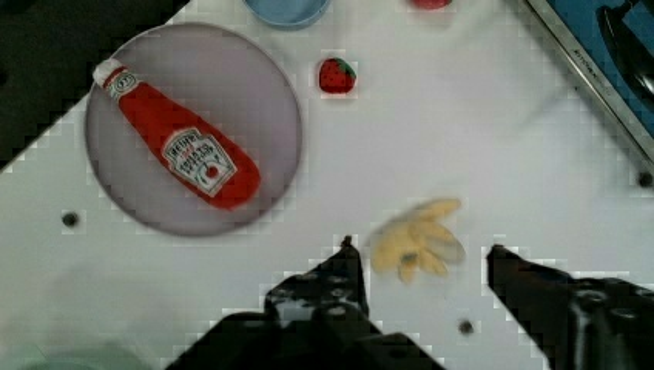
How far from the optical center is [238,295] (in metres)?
0.590

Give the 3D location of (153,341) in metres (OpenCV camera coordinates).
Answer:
(-0.221, 0.195, 0.583)

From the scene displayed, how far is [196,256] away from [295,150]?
0.588 ft

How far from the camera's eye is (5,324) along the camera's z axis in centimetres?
58.0

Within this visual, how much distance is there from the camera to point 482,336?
1.923ft

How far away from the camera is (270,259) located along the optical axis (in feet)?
1.946

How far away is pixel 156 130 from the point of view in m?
0.517

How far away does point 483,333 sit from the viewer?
0.586 m

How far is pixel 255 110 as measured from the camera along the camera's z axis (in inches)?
22.72

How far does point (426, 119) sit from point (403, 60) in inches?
3.10

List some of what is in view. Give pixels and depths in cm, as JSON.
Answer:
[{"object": "banana", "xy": [417, 239], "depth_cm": 58.9}]

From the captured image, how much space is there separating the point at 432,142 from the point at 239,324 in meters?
0.515

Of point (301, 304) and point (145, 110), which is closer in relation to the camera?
point (301, 304)

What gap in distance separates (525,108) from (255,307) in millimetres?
415

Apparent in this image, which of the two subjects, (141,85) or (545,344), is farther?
(141,85)

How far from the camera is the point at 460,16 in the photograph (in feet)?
1.946

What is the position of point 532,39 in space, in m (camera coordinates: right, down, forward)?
(0.247, -0.178, 0.596)
